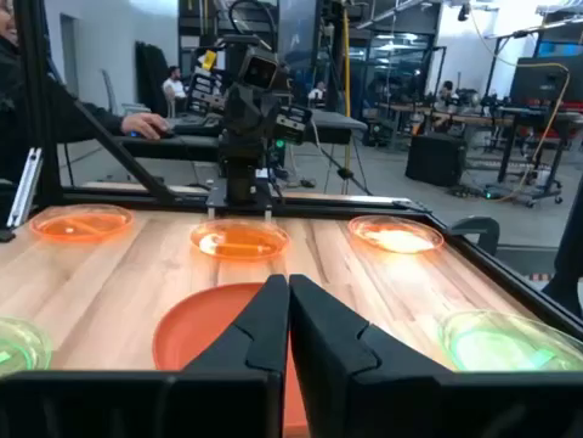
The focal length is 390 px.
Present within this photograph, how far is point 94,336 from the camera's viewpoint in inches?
14.49

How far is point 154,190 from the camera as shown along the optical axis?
0.718 meters

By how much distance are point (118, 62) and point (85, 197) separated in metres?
4.765

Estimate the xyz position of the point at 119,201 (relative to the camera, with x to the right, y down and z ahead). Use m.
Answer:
(-0.322, -0.033, 0.711)

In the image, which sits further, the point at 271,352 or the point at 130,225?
the point at 130,225

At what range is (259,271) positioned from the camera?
1.739ft

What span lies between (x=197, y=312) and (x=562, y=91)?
4333 millimetres

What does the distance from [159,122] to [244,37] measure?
2.115 ft

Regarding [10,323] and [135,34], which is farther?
[135,34]

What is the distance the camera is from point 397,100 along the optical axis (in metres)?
5.205

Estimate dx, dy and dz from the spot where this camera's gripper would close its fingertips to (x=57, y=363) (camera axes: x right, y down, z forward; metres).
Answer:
(-0.207, 0.108, 0.218)

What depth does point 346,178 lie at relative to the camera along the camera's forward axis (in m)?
1.531

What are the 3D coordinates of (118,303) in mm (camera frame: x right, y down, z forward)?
(-195, 95, 427)

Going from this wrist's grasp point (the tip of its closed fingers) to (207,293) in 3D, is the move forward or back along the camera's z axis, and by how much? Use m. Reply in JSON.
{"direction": "forward", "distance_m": 0.284}

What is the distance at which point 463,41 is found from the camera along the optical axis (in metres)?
4.968

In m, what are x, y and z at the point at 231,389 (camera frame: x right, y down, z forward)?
(-0.005, 0.015, 0.034)

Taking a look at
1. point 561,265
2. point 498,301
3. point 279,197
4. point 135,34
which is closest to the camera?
point 498,301

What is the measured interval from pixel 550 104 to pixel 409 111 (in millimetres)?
1571

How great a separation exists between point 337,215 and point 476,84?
200.70 inches

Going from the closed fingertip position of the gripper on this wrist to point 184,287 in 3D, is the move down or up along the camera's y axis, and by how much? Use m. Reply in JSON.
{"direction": "down", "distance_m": 0.065}

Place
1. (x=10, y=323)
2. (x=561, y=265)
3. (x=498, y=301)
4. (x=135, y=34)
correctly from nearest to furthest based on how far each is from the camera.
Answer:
1. (x=10, y=323)
2. (x=498, y=301)
3. (x=561, y=265)
4. (x=135, y=34)

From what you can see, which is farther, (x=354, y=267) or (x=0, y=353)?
(x=354, y=267)

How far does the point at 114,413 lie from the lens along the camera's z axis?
3.4 cm

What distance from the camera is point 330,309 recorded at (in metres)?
0.083

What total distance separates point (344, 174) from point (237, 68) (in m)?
0.955

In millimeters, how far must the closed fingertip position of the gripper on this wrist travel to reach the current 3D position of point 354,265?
483

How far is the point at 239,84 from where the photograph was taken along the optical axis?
0.569m
